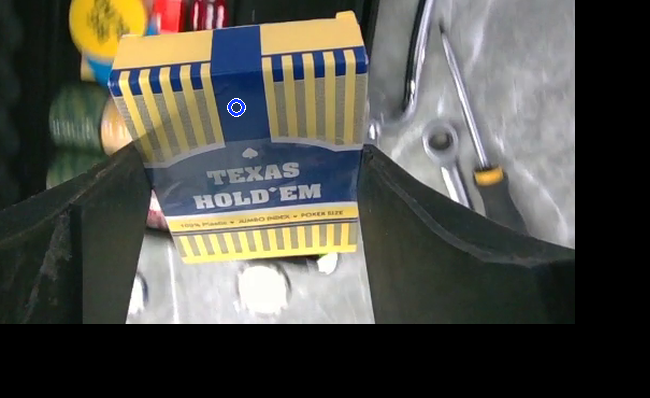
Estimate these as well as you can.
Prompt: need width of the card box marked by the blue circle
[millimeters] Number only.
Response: 64

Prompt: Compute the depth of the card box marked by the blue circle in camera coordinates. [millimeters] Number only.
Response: 122

